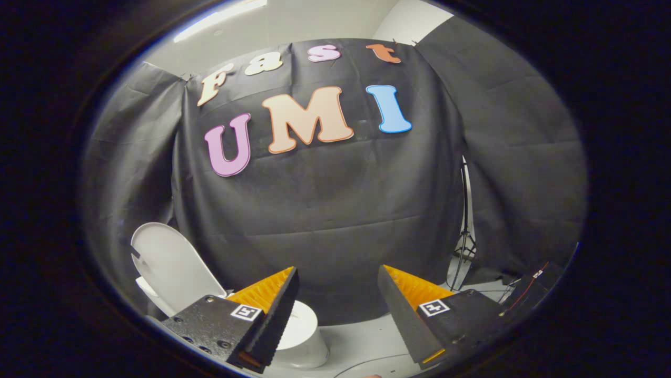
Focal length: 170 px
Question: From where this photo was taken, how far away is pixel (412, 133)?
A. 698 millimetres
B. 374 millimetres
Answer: A

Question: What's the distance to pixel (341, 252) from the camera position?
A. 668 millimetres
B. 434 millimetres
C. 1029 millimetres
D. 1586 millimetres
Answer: A

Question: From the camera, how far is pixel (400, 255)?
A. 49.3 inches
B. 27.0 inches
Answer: B

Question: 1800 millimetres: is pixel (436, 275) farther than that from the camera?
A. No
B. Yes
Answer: A

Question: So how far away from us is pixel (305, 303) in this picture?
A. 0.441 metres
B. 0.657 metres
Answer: B

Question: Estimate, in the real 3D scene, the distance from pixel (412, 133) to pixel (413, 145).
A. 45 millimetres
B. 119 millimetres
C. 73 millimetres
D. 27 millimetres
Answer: C

